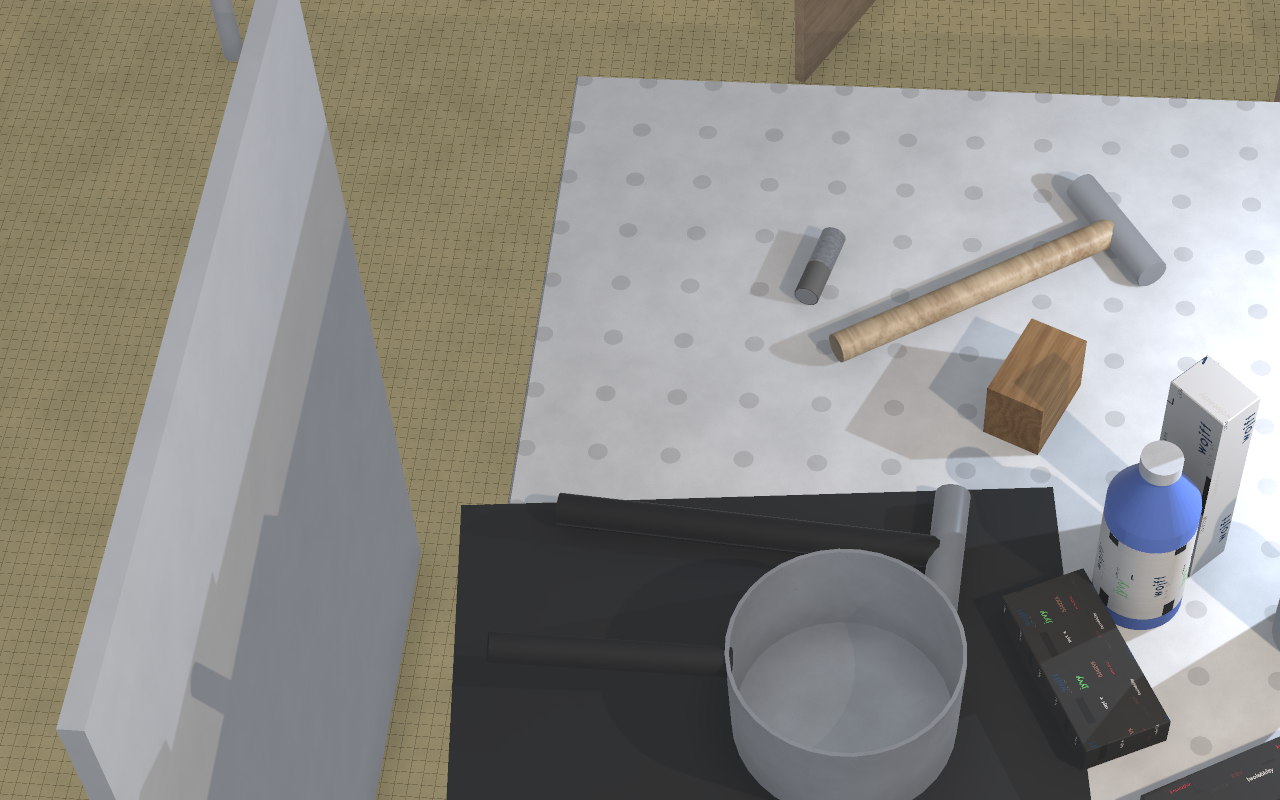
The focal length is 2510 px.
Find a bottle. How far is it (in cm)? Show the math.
Pixel: (1147, 538)
Opposite edges: (1101, 525), (1193, 544)
Apparent span = sqrt((1193 - 1101)^2 + (544 - 525)^2) = 94 px
True span ≈ 6.6 cm
Depth = focal length * true span / apparent span = 2510 * 6.6 / 94 = 176.2 cm
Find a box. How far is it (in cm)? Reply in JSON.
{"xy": [1211, 445], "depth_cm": 177.0}
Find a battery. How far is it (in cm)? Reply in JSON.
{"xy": [820, 266], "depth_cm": 207.4}
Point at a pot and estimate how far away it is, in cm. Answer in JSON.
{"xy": [814, 675], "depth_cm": 185.8}
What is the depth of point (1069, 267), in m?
2.086
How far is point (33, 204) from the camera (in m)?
3.288
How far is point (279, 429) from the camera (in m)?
2.229
